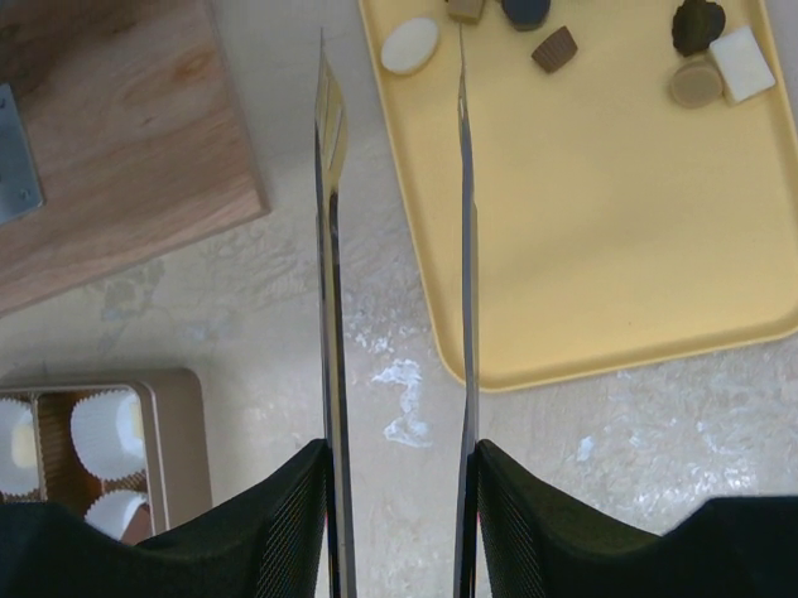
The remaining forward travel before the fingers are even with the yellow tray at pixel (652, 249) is 178 millimeters.
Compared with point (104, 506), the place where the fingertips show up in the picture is higher.
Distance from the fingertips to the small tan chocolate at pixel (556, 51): 269 millimeters.
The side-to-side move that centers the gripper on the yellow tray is 147 millimeters right.
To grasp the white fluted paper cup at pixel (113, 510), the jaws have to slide left.
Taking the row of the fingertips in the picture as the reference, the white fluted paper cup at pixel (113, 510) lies below it.
